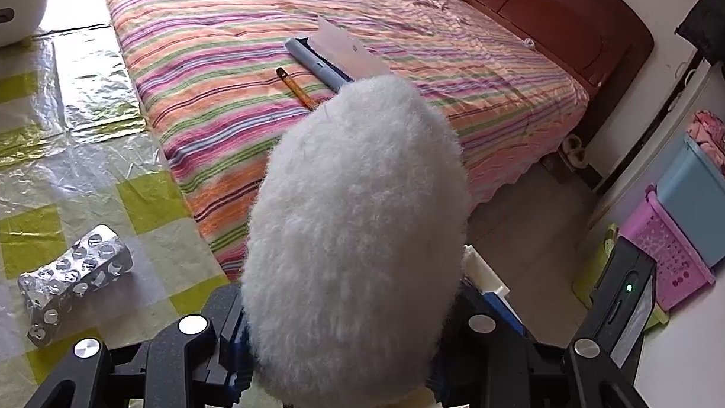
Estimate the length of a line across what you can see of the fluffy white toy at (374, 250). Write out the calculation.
True size ≈ 5.1 cm
Opposite edges: (249, 235), (461, 261)
Size in the image = √((461 − 249)² + (261 − 235)²) = 214 px
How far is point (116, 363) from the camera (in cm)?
6.7
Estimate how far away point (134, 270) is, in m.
0.221
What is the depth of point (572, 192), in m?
1.672
